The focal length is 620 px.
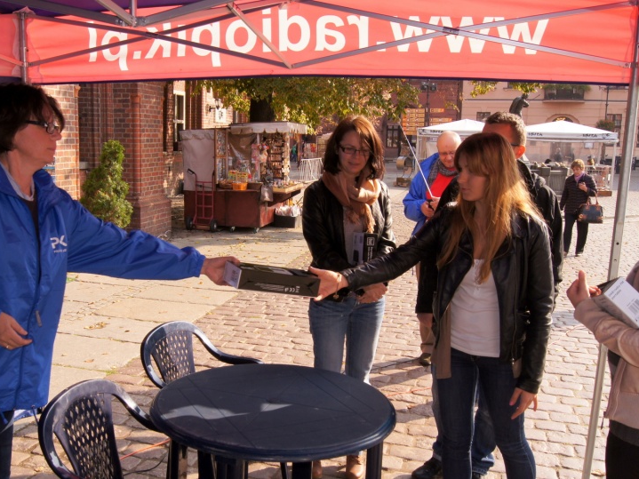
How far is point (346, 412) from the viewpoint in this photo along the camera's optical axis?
2.41m

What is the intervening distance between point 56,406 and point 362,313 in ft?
5.55

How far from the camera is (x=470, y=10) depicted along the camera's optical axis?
3.69 metres

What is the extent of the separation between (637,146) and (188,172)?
46.1 meters

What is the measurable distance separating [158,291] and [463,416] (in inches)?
228

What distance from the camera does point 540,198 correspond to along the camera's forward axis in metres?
3.61

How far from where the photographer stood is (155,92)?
11247mm

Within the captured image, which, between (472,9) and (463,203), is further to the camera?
(472,9)

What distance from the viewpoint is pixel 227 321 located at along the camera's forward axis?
22.5ft

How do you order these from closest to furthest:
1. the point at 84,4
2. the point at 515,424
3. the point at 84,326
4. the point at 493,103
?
1. the point at 515,424
2. the point at 84,4
3. the point at 84,326
4. the point at 493,103

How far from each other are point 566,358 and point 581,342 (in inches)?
26.3

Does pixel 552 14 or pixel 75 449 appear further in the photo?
pixel 552 14

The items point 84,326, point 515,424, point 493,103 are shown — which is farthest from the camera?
point 493,103

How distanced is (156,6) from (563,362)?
4.75 m

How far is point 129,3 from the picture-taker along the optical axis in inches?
135

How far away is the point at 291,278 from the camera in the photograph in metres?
2.73

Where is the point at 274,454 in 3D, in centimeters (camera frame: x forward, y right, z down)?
(204, -15, 71)

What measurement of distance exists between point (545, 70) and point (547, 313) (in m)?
1.99

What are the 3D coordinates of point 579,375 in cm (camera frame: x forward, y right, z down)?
(563, 230, 121)

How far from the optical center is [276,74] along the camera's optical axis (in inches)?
169

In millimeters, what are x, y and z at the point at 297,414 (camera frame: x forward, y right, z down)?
(2370, -85, 664)

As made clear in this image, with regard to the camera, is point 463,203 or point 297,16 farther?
point 297,16

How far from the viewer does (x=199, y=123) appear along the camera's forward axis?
19.1 metres
